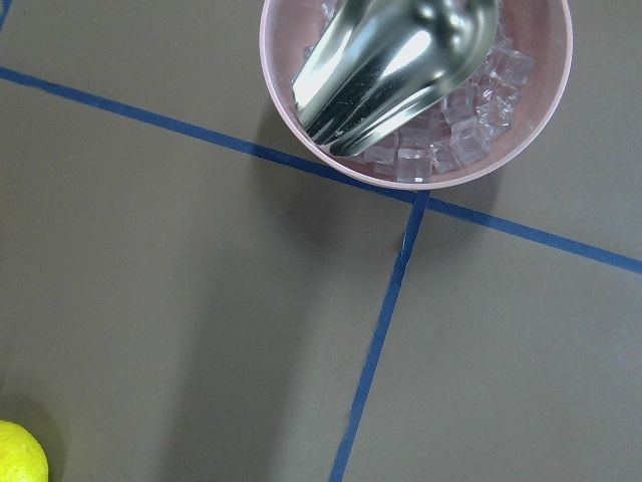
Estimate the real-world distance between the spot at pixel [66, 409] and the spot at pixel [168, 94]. Approximately 27.7 centimetres
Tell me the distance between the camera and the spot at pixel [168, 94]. Approximately 40.1 centimetres
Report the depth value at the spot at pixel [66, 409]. Approximately 38.2 centimetres
